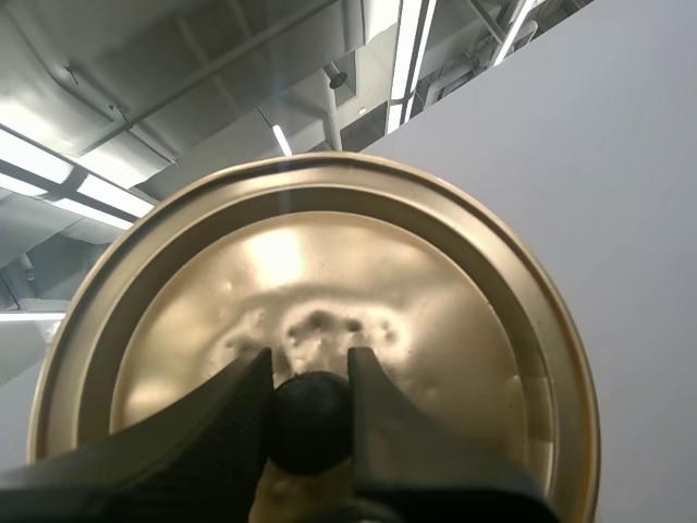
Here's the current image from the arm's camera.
(1) depth of the lid near (x=328, y=274)
Solution: 5.7 inches
(2) Say the depth of pixel (x=613, y=75).
Solution: 14.8 inches
(3) Tell me if pixel (x=343, y=336) is nearer to the camera than 10 inches. (yes/no)
Solution: yes
